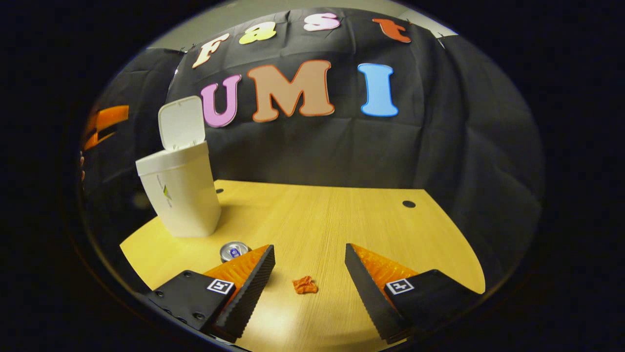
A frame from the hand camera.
> How far off is the table at pixel (x=317, y=220) from whoever took this picture in cm?
48.0 cm
> Let me know the depth of the pop can at pixel (x=234, y=251). In cm, please.
21.9 cm
> Can you tell how far the bin at pixel (x=179, y=193) is from the camera in cm?
30.3 cm
> i need the depth for the spot at (x=254, y=82)
In cm, please.
55.0 cm
